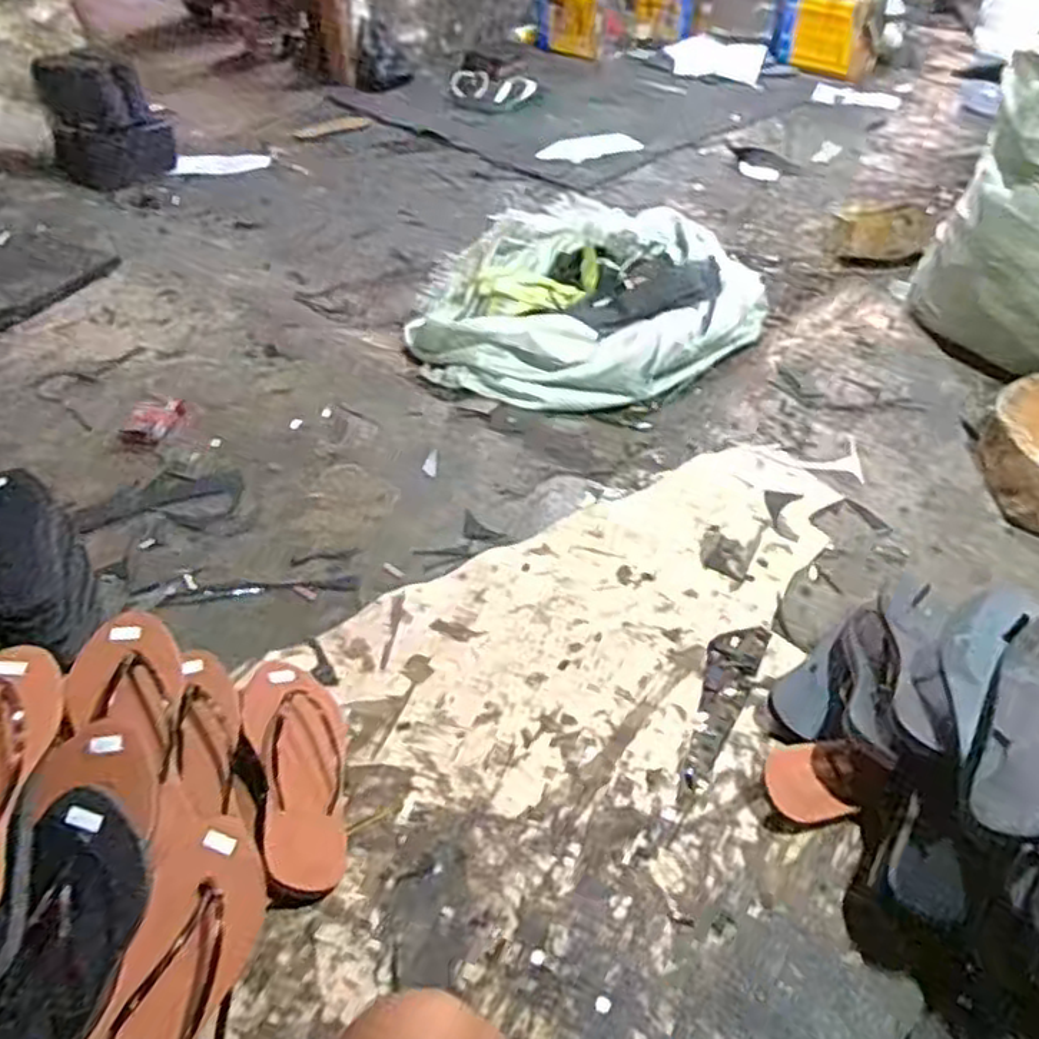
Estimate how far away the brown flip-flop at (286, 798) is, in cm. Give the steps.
Opposite edges: (286, 661), (302, 907)
Actual span ≈ 23.4 cm
Apparent span = sqrt((302 - 286)^2 + (907 - 661)^2) = 247 px
Focal length ≈ 910 px
Depth = focal length * actual span / apparent span = 910 * 23.4 / 247 = 86.2 cm
